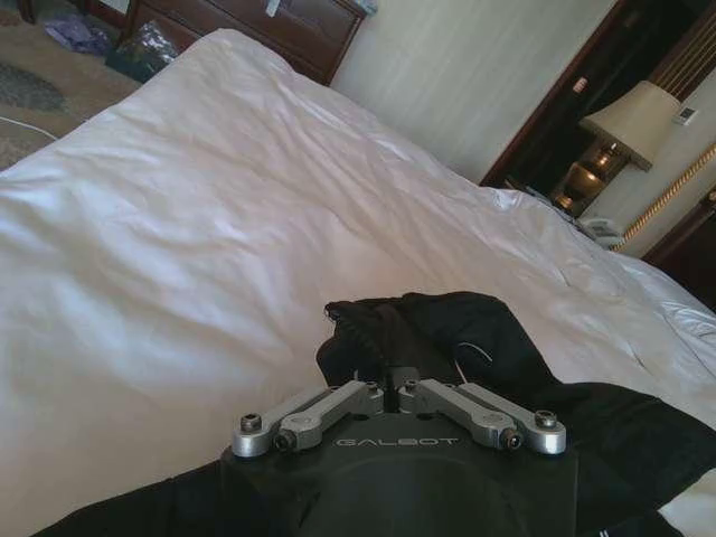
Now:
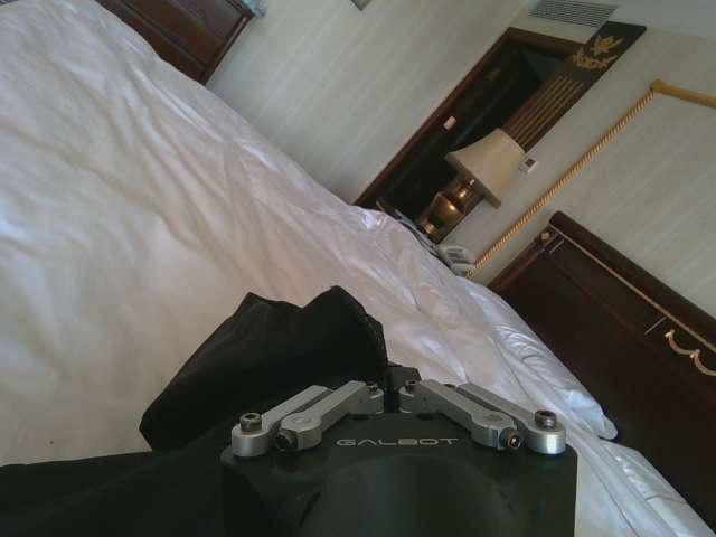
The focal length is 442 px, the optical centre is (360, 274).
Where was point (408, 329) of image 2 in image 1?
[564, 306]
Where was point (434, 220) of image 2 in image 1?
[571, 193]
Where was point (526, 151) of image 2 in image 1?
[681, 101]
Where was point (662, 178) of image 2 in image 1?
out of view
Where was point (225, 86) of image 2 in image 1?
[345, 86]
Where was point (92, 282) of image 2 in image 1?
[296, 272]
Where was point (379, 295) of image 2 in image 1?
[530, 274]
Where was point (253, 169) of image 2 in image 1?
[391, 162]
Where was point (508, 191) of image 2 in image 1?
[660, 150]
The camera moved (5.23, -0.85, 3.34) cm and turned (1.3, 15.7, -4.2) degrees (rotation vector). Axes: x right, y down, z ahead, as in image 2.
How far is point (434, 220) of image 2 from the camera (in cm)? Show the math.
Match in image 1: (571, 193)
Lens distortion: small
Without the rotation = (571, 193) rotated by (-1.3, -15.7, 4.2) degrees = (441, 220)
Parallax in x = 441 − 434 = 7 px, too small to triangulate
Depth ≈ 266.3 cm
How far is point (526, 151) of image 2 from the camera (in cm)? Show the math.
Match in image 1: (681, 101)
Lens distortion: small
Without the rotation = (681, 101) rotated by (-1.3, -15.7, 4.2) degrees = (531, 152)
Parallax in x = 531 − 526 = 5 px, too small to triangulate
Depth ≈ 274.0 cm
